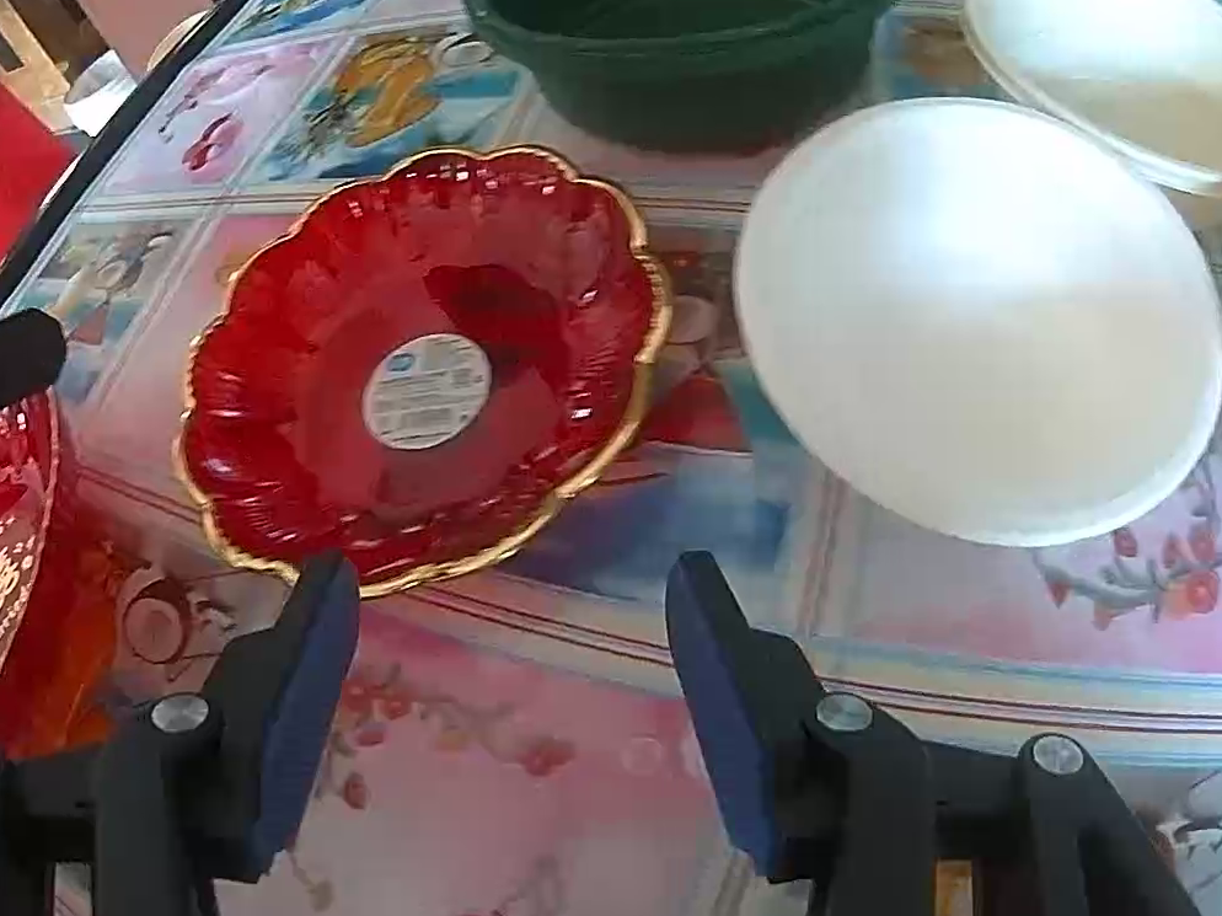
Q: Which is shorter in length in real life, the green basin at x=700, y=1 or the round white sticker?
a) the green basin
b) the round white sticker
A: b) the round white sticker
Q: To get the large white bowl at x=980, y=319 over to the green basin at x=700, y=1, would it have to go right or left in the image?
a) right
b) left
A: b) left
Q: Moving the green basin at x=700, y=1 toward the large white bowl at x=980, y=319: up or down, as seen in the picture?
a) up
b) down
A: b) down
